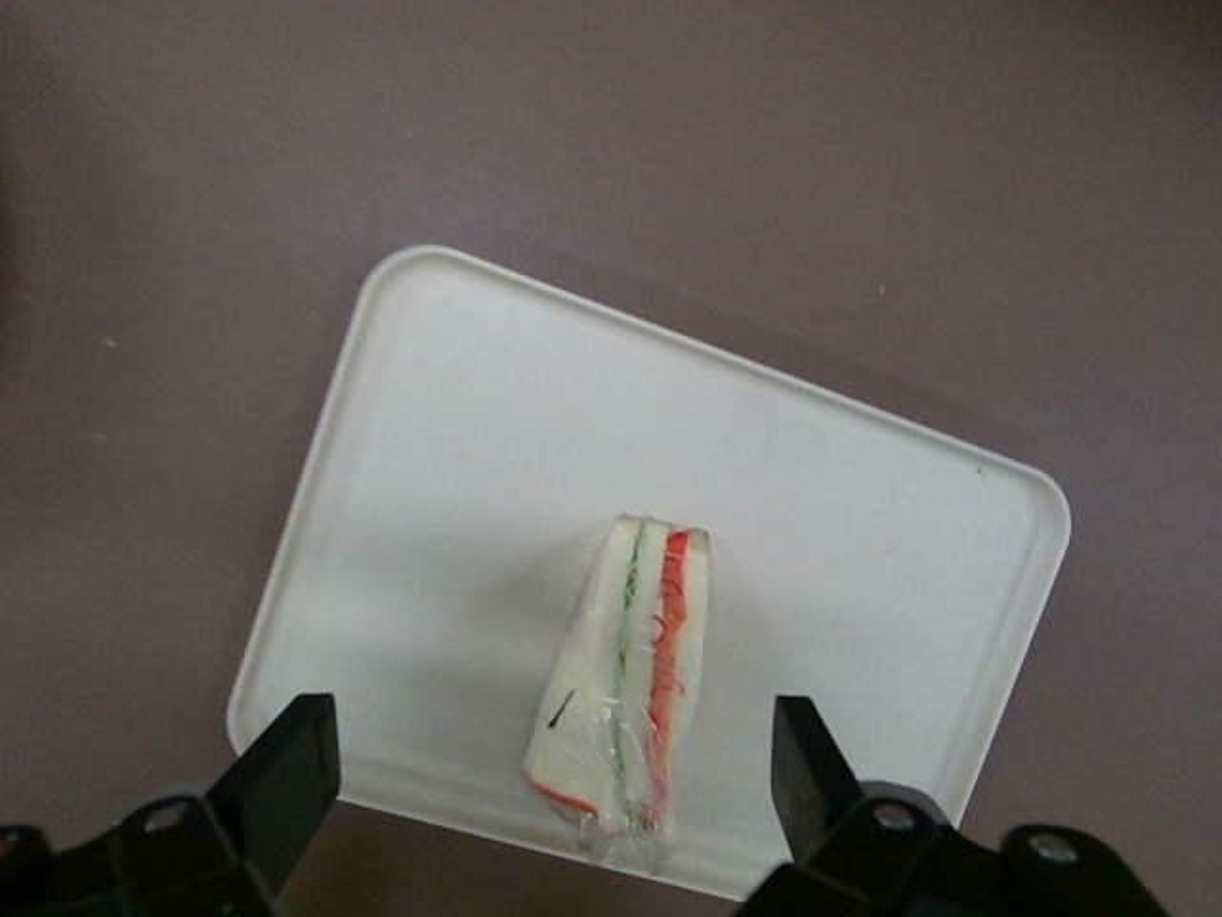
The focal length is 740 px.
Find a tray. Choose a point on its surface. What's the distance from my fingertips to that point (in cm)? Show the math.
Where the fingertips would meet: at (561, 705), depth ≈ 16.3 cm
Tray: at (503, 415), depth ≈ 35.4 cm
Ahead = object depth - fingertip depth = 35.4 - 16.3 = 19.1 cm
Right of the fingertips ≈ -4.2 cm
Down from the fingertips ≈ -7.8 cm
Distance = √(ahead² + right² + down²) = √(19.1² + (-4.2)² + (-7.8)²) = 21.1 cm
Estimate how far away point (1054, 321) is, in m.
0.39
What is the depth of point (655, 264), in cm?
35.8
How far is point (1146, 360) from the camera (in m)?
0.40
